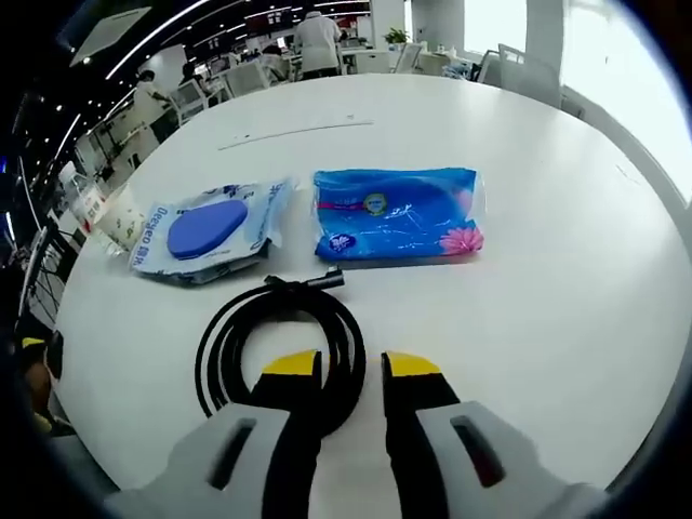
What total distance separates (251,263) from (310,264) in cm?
5.9

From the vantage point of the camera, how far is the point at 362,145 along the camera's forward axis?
33.8 cm

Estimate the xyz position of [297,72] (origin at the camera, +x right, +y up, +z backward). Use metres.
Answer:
(-0.562, 1.987, -1.854)

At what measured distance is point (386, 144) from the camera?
335 millimetres

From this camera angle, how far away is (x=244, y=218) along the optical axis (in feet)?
0.77

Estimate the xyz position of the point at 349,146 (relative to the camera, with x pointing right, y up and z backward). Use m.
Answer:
(0.000, 0.176, -0.339)

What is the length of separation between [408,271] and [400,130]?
0.30 meters

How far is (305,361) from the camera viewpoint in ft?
0.31

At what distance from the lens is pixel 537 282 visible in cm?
17.1

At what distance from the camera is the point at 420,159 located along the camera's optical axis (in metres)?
0.30

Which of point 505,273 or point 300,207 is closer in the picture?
point 505,273

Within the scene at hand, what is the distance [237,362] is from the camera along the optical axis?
0.486 ft

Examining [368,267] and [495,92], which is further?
[495,92]

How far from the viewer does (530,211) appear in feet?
0.74

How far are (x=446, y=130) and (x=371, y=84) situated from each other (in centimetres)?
45.2

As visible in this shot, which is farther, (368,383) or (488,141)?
(488,141)

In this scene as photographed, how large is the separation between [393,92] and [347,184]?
55.9 cm

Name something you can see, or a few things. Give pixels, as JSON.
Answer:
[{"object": "coiled black cable", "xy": [278, 344]}]
